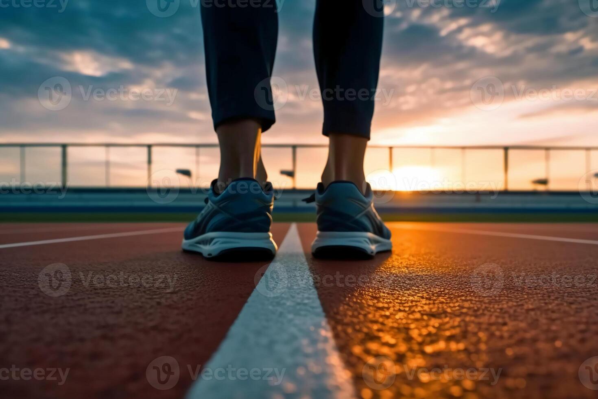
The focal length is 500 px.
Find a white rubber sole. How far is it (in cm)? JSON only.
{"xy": [230, 243], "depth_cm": 57.6}
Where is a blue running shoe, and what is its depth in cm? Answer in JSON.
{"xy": [234, 222], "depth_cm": 58.7}
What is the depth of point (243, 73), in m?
0.590
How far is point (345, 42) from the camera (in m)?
0.649
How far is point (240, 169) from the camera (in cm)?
60.3
